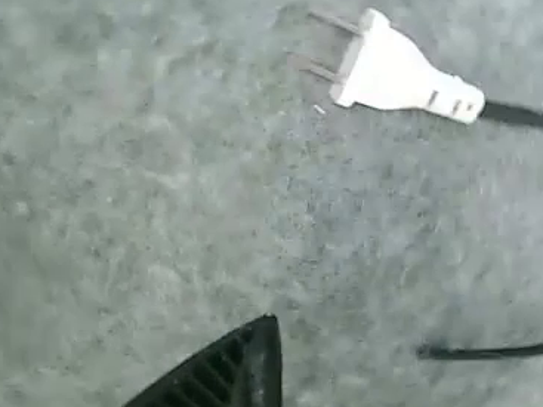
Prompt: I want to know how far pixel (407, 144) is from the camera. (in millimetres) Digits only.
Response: 191

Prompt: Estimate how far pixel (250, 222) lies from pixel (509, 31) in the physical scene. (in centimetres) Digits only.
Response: 9.0

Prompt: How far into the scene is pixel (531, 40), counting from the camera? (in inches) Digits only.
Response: 7.2

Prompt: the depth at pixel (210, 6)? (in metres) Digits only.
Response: 0.163

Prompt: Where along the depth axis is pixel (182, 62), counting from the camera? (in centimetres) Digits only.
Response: 16.8

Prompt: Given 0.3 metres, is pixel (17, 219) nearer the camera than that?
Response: Yep.

